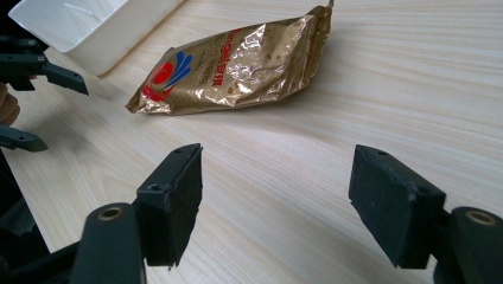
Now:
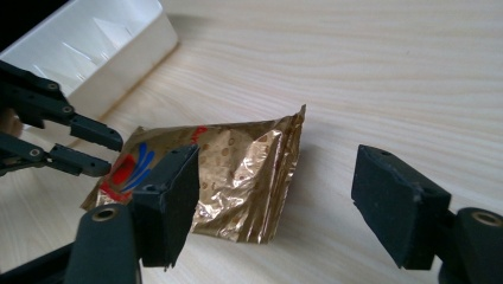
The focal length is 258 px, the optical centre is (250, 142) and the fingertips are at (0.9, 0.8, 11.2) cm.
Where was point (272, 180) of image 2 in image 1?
[308, 47]
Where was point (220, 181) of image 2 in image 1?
[257, 64]
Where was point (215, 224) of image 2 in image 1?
[255, 94]
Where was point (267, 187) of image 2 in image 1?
[303, 53]
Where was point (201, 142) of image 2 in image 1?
[237, 38]
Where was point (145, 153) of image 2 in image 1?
[183, 58]
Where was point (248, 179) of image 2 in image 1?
[284, 56]
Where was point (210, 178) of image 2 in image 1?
[248, 64]
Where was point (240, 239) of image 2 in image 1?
[280, 98]
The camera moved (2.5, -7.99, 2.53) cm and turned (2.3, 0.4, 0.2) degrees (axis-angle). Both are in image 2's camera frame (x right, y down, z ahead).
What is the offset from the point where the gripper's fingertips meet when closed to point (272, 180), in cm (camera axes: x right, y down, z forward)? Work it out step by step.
In image 1: (308, 47)
Lens distortion: small
Corrected for the turn = (308, 47) rotated by (-2.3, -0.4, -0.2) degrees = (305, 59)
Parallax in y = 59 − 180 = -121 px
Pixels from centre = 59 − 142 = -83 px
Depth = (focal length × move down − pixels from centre × move ahead) ÷ parallax = (258 × (-7.99) − (-83) × 2.53) ÷ (-121) = (-2061.42 − (-209.99)) ÷ (-121) = -1851.43 ÷ (-121) = 15.3 cm
Right of the camera = (x − centre x) × depth ÷ focal length = (272 − 250) × 15.3 ÷ 258 = 1.3 cm
Down from the camera = (y − centre y) × depth ÷ focal length = (180 − 142) × 15.3 ÷ 258 = 2.3 cm
From the fingertips = (right, down, depth) − fingertips = (1.3, 2.3, 15.3) − (0.9, 0.8, 11.2) = (0.4, 1.5, 4.1) cm
Between the fingers? no
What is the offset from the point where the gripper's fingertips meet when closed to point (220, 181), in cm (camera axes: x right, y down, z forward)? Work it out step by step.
In image 1: (257, 64)
Lens distortion: small
Corrected for the turn = (257, 64) rotated by (-2.3, -0.4, -0.2) degrees = (255, 75)
Parallax in y = 75 − 181 = -106 px
Pixels from centre = 75 − 142 = -67 px
Depth = (focal length × move down − pixels from centre × move ahead) ÷ parallax = (258 × (-7.99) − (-67) × 2.53) ÷ (-106) = (-2061.42 − (-169.51)) ÷ (-106) = -1891.91 ÷ (-106) = 17.8 cm
Right of the camera = (x − centre x) × depth ÷ focal length = (220 − 250) × 17.8 ÷ 258 = -2.1 cm
Down from the camera = (y − centre y) × depth ÷ focal length = (181 − 142) × 17.8 ÷ 258 = 2.7 cm
From the fingertips = (right, down, depth) − fingertips = (-2.1, 2.7, 17.8) − (0.9, 0.8, 11.2) = (-3.0, 1.9, 6.6) cm
Between the fingers? no
